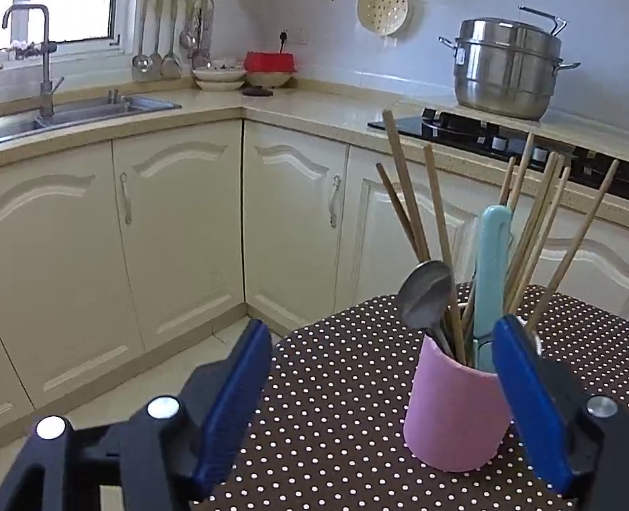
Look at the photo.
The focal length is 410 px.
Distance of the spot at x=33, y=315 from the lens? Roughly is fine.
Approximately 0.82 meters
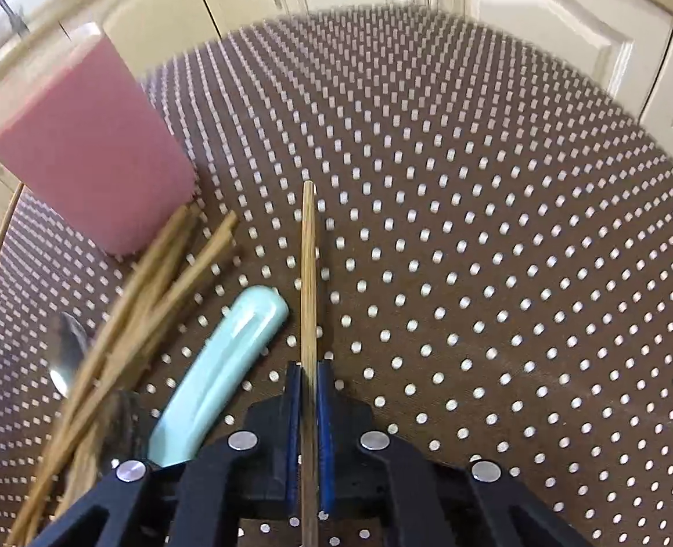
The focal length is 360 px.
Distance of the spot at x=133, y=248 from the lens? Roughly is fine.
Approximately 0.20 meters
